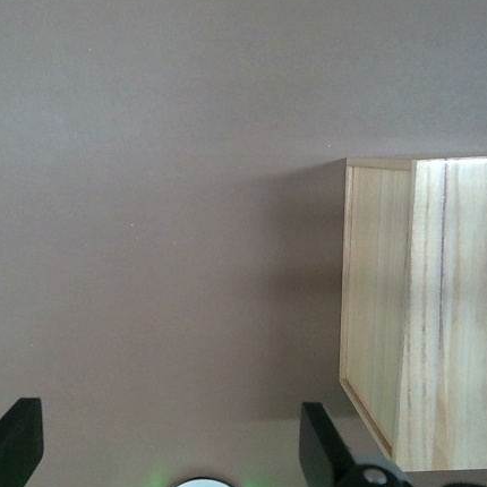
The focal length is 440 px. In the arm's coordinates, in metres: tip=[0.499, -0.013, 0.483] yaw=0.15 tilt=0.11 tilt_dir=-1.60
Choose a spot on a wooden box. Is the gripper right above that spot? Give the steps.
Wooden box: pixel (468, 313)
Where the gripper would land: (198, 240)
Gap right in the picture ≈ 0.278 m
Gap up in the picture ≈ -0.049 m
Picture right, in the arm's axes = (cos(yaw), sin(yaw)) = (cos(0.15), sin(0.15)) = (0.989, 0.149)
Picture up, in the arm's axes = (-sin(yaw), cos(yaw)) = (-0.149, 0.989)
Move = gap right × picture right + gap up × picture up = 0.278 × (0.989, 0.149) + (-0.049) × (-0.149, 0.989) = (0.282, -0.007) m
Target = tip + move = (0.499, -0.013) + (0.282, -0.007) = (0.781, -0.020) m
Distance to move = √(0.282² + (-0.007)²) = 0.282 m
Lined up (within 0.02 m)? 0.282 ≥ 0.02, so no
